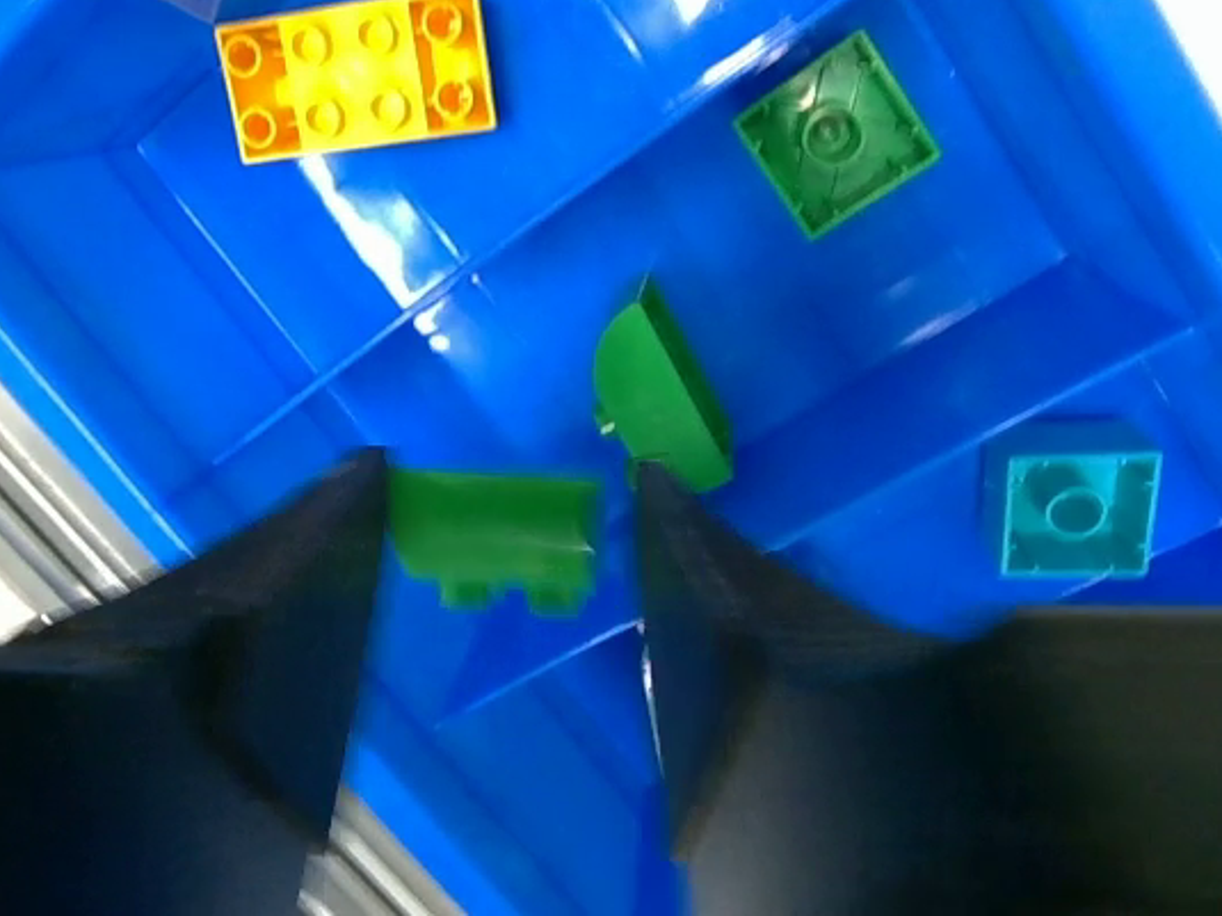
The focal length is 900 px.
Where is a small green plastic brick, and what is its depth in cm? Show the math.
Location: (489, 528)
Edge pixels: (488, 603), (496, 473)
Span in the image = sqrt((496 - 488)^2 + (603 - 473)^2) = 130 px
Actual span ≈ 2.3 cm
Distance from the camera = focal length * actual span / span in the image = 900 * 2.3 / 130 = 15.9 cm
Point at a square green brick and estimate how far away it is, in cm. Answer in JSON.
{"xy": [837, 133], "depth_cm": 19.0}
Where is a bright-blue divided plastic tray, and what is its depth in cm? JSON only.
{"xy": [17, 231], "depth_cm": 18.9}
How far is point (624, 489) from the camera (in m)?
0.245
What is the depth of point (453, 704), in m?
0.216
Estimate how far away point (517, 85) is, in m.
0.219
